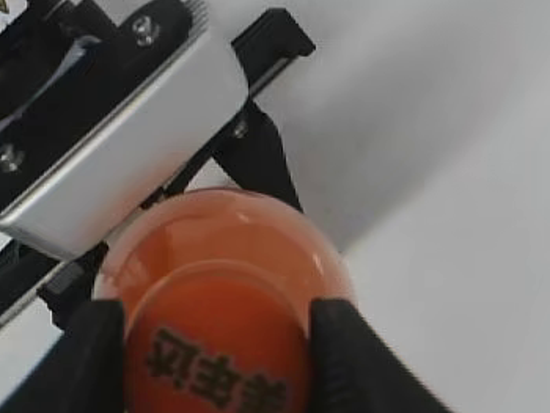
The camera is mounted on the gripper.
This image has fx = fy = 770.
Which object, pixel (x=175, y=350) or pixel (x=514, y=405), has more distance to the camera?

Pixel (x=514, y=405).

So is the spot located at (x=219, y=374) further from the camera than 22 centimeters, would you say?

No.

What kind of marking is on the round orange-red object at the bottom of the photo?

Dark printed Chinese characters

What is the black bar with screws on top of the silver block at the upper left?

It looks like part of a mechanical device, possibly a robot or gripper.

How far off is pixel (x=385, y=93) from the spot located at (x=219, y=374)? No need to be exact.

About 26 centimeters.

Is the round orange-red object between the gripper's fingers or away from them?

Between the fingers

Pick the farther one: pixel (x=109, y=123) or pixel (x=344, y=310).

Pixel (x=109, y=123).

